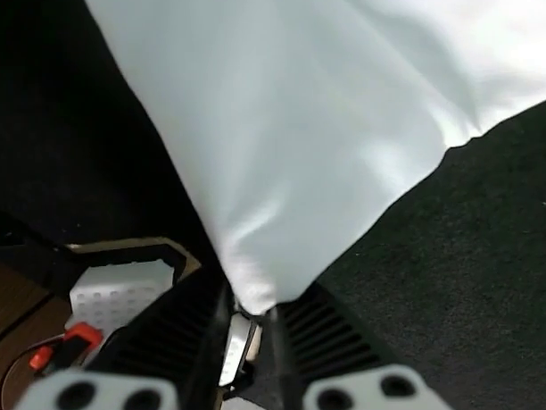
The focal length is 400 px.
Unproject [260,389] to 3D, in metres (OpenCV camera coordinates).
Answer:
(-0.009, 0.121, 0.271)

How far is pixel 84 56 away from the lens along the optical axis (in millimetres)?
153

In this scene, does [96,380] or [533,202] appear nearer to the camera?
[96,380]

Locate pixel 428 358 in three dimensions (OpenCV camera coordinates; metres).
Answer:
(0.087, 0.085, 0.230)

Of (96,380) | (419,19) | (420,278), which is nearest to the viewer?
(96,380)

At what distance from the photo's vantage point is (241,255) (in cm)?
13.4

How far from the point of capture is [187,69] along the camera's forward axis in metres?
0.14

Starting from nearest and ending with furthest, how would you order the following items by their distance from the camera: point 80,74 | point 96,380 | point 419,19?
point 96,380, point 419,19, point 80,74

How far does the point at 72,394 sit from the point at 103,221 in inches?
5.54

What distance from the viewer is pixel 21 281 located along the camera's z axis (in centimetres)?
23.8

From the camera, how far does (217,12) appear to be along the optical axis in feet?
0.44

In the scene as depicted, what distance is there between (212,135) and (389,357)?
0.312 ft

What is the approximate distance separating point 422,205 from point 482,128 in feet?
0.13

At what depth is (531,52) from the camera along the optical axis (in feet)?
0.42

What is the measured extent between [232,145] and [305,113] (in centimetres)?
2.9

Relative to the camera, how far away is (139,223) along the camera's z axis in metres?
0.20

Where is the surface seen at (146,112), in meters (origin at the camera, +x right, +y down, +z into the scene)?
(-0.048, -0.035, 0.152)

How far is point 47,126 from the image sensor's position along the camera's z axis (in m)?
0.17

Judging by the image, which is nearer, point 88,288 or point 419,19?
point 419,19

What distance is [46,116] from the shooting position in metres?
0.17

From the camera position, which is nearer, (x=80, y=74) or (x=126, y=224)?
(x=80, y=74)

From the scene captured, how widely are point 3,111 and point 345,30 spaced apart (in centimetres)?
14.7

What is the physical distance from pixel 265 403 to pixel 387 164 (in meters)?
0.20
